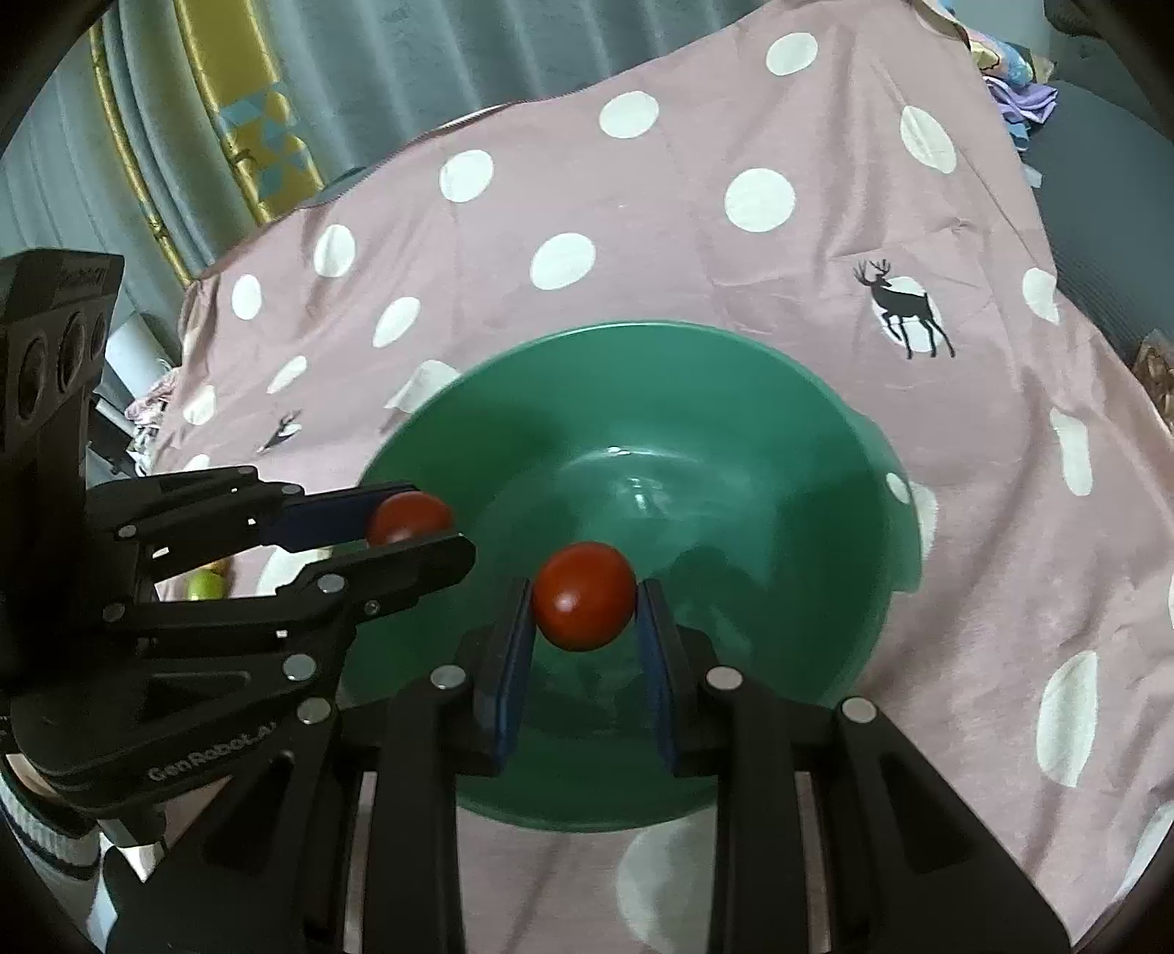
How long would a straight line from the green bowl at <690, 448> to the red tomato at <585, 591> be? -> 5.4 inches
